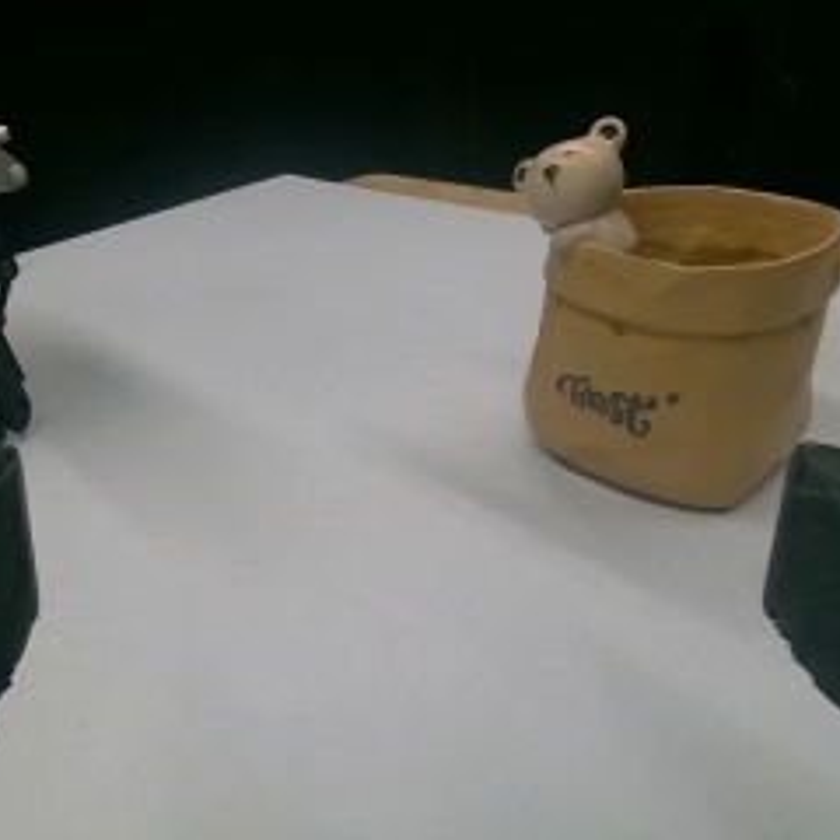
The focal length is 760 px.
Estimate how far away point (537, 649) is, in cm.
19.1
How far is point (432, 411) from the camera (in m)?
0.301
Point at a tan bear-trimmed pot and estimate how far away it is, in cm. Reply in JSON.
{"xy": [680, 320], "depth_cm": 19.9}
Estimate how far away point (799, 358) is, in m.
0.208
